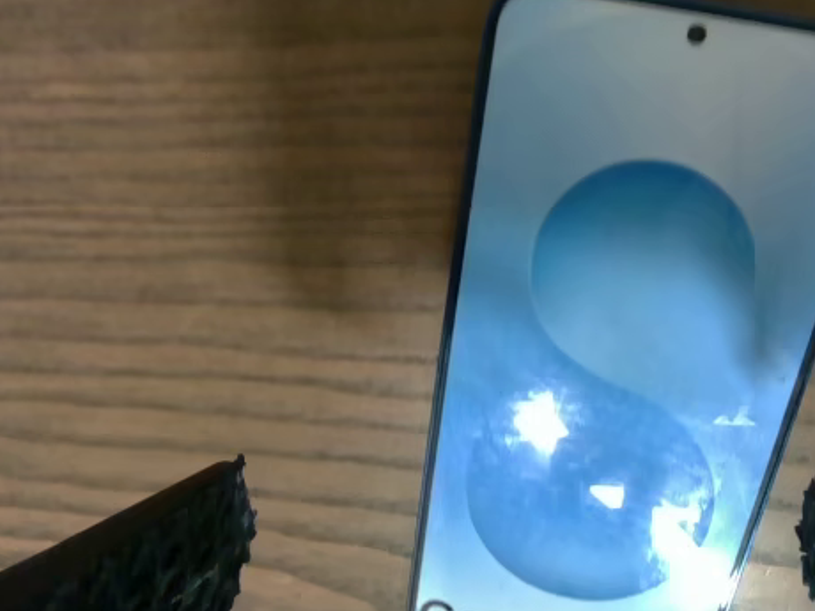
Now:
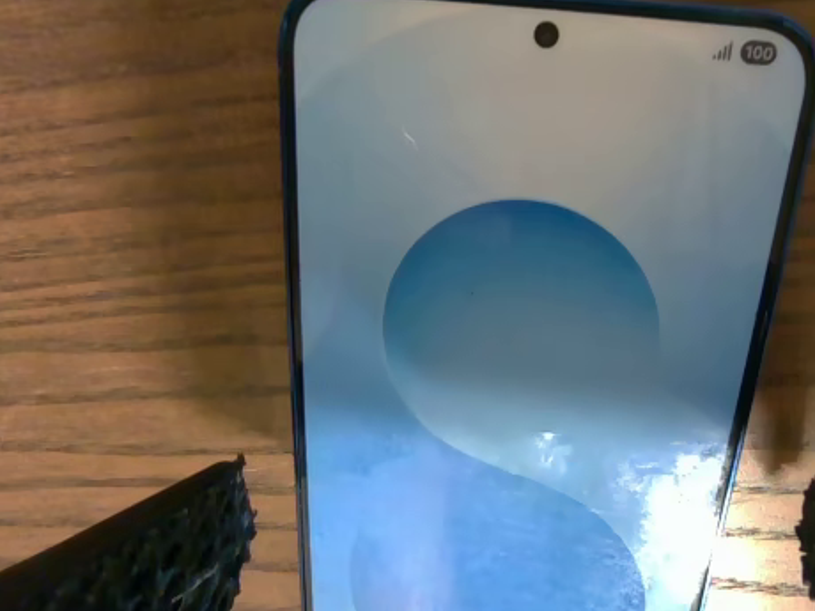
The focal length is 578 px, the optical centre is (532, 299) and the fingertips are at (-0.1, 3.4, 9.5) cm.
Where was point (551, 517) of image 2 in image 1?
[647, 429]
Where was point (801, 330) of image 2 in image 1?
out of view
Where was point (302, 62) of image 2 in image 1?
[501, 39]
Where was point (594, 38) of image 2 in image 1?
[734, 40]
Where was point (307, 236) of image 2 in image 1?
[482, 176]
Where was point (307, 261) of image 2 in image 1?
[479, 196]
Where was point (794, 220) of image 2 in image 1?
out of view
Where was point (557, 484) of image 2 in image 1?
[655, 401]
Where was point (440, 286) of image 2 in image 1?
[585, 226]
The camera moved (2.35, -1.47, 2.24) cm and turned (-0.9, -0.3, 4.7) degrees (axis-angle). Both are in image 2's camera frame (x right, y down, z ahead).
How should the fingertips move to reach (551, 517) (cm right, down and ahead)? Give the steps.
Match in image 1: (647, 429)
Lens distortion: small
With the camera's turn undone = (647, 429) rotated by (0.9, 0.3, -4.7) degrees = (660, 410)
Disparity in x = 660 - 551 = 109 px
Pixels from centre = 660 - 532 = 128 px
Depth = (focal length × move right - pixels from centre × move ahead) / disparity = (578 × 2.35 - 128 × 2.24) / 109 = (1358.3 - 286.72) / 109 = 1071.58 / 109 = 9.8 cm
Right of the camera = (x - centre x) × depth / focal length = (551 - 532) × 9.8 / 578 = 0.3 cm
Down from the camera = (y - centre y) × depth / focal length = (517 - 299) × 9.8 / 578 = 3.7 cm
From the fingertips = (right, down, depth) - fingertips = (0.3, 3.7, 9.8) - (-0.1, 3.4, 9.5) = (0.4, 0.3, 0.3) cm
Would the fingertips close on that exact spot? yes
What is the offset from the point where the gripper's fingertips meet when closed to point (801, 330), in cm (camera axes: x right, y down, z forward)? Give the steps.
Match in image 1: out of view, so can't triangulate
Depth ≈ 9.6 cm
Right of the camera = (x - centre x) × depth / focal length = (801 - 532) × 9.6 / 578 = 4.5 cm
Down from the camera = (y - centre y) × depth / focal length = (330 - 299) × 9.6 / 578 = 0.5 cm
From the fingertips = (right, down, depth) - fingertips = (4.5, 0.5, 9.6) - (-0.1, 3.4, 9.5) = (4.6, -2.9, 0.1) cm
Would the fingertips close on that exact spot? no
